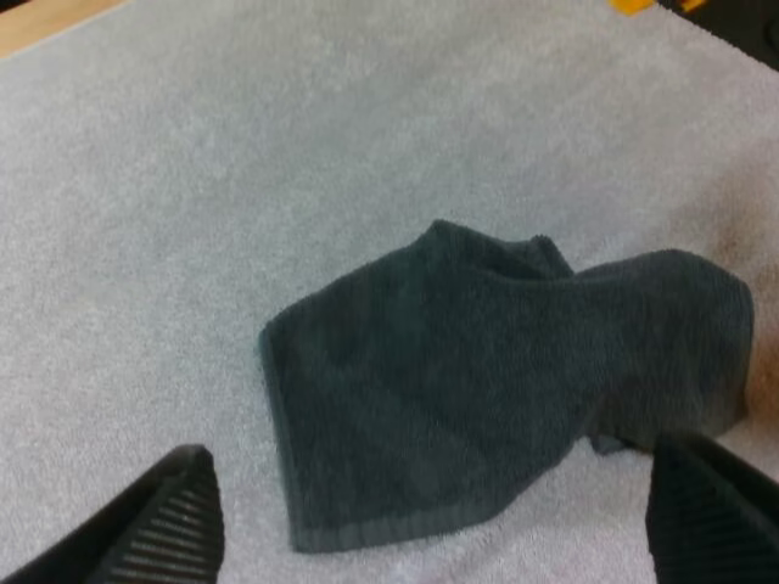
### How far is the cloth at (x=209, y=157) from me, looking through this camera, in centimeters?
52.8 centimeters

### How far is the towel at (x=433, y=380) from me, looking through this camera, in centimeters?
42.9 centimeters

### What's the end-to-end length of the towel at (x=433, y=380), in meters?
0.272 meters

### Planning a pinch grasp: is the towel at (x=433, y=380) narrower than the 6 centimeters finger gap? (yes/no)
No

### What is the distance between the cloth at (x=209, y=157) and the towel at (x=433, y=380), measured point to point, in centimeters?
23.6 centimeters

